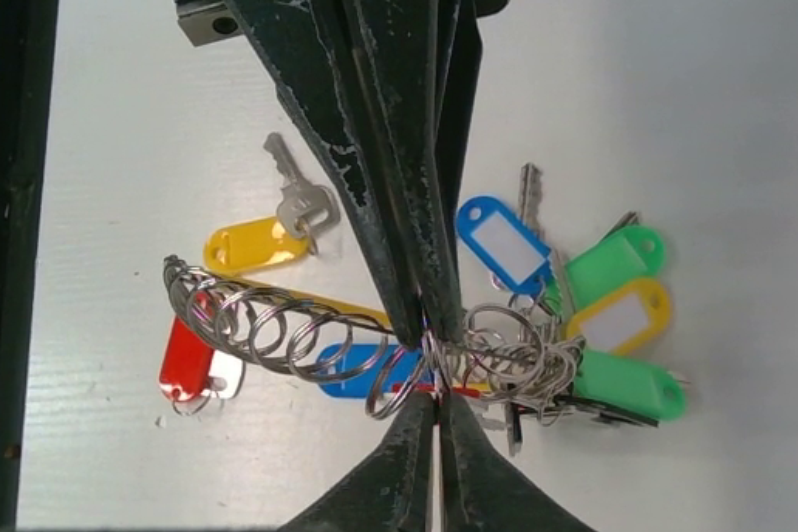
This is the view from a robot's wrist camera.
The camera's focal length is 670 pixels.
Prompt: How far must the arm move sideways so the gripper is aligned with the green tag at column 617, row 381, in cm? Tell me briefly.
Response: It's 6.2 cm to the right.

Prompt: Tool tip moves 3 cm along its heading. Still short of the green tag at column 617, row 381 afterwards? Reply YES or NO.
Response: YES

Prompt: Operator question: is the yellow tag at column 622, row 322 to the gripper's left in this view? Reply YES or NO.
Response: NO

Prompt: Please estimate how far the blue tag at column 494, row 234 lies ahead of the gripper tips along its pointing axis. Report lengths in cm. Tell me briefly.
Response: That'd be 11.7 cm.

